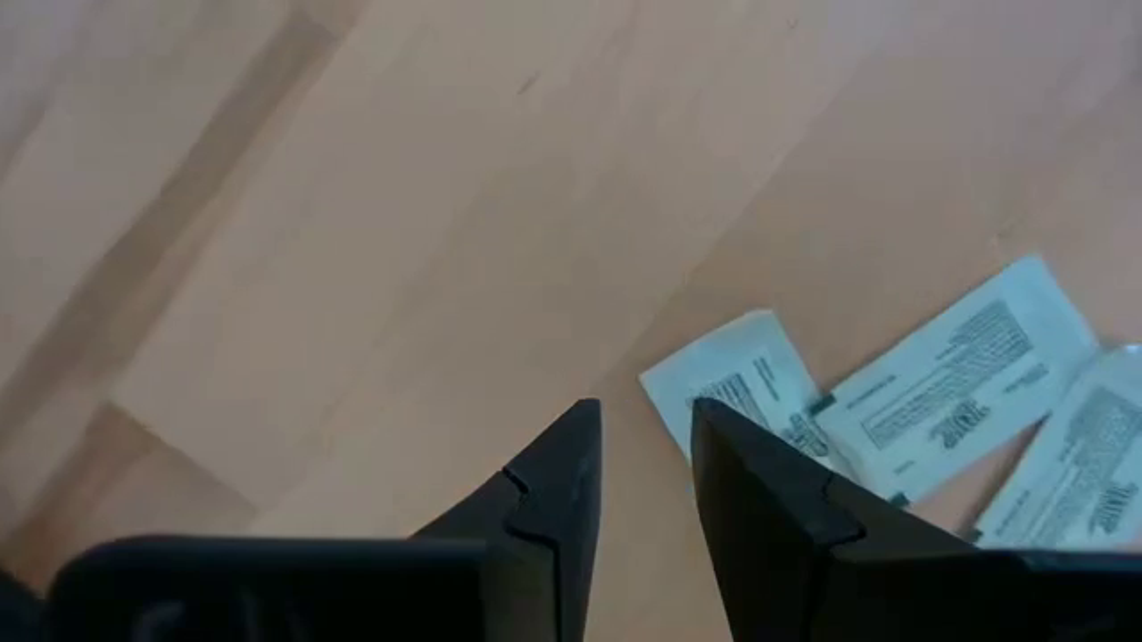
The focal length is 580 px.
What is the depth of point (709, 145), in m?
0.128
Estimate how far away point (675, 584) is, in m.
0.142
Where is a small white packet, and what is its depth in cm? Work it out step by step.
Location: (973, 377)
Opposite edges: (851, 463), (1073, 307)
Apparent span = √((1073 - 851)² + (463 - 307)²) = 271 px
Physical span ≈ 6.2 cm
Depth = focal length × physical span / apparent span = 580 × 6.2 / 271 = 13.3 cm
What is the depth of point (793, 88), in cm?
12.6
